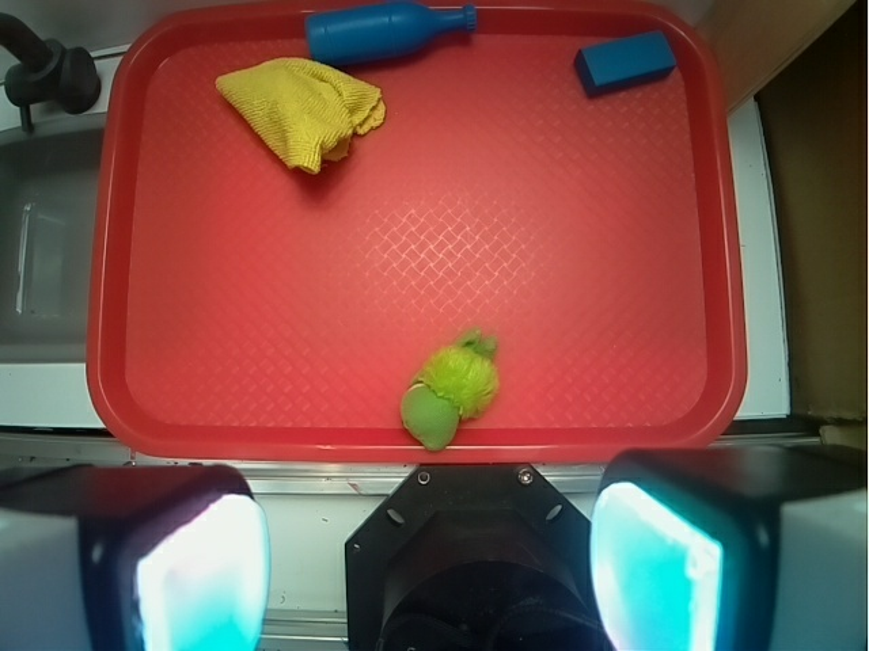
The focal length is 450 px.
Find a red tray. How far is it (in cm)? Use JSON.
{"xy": [409, 440], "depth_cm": 27.6}
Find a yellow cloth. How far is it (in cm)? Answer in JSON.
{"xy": [302, 110], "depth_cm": 26.7}
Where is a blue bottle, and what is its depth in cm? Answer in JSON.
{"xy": [387, 30], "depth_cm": 28.1}
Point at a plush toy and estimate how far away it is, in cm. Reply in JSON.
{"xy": [451, 391], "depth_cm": 26.1}
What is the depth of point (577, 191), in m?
0.29
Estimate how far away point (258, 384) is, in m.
0.29
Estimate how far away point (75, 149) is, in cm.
30.8
